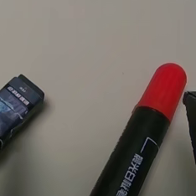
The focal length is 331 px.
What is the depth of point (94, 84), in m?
0.171
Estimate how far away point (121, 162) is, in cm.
13.2
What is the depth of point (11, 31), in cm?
17.8
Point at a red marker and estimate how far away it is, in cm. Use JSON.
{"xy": [132, 153], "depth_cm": 13.4}
